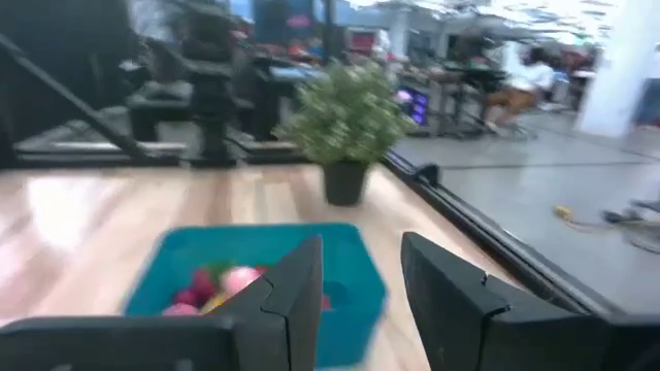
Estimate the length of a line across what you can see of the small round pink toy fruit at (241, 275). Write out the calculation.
Actual span ≈ 2.9 cm
Endpoints: (224, 288), (251, 268)
Span in the image = √((251 - 224)² + (288 - 268)²) = 34 px
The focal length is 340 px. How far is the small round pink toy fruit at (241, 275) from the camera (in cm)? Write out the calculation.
Depth = focal length · actual span / span in the image = 340 · 2.9 / 34 = 29.0 cm
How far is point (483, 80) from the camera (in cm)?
487.6
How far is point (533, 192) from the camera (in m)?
3.260
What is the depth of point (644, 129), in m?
5.315
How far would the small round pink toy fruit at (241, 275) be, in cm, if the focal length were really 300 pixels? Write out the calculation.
Depth = focal length · actual span / span in the image = 300 · 2.9 / 34 = 25.6 cm
